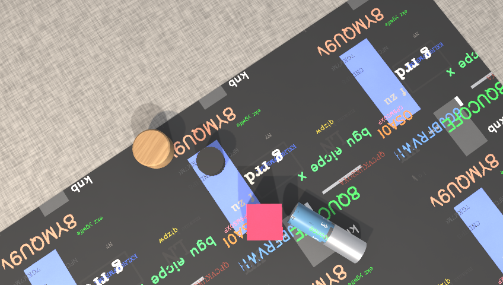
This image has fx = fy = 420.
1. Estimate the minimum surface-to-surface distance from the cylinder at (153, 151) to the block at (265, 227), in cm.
8.2
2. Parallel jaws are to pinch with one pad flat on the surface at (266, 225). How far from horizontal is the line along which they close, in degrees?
90
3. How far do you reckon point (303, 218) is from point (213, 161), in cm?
9.5
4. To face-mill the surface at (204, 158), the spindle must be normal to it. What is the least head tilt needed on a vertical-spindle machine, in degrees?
0
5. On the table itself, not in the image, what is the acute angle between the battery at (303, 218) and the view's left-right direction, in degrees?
31
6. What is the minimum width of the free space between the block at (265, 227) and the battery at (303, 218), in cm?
0.6
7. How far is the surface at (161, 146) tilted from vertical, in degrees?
90
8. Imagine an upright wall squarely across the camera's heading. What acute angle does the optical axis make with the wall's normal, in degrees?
81
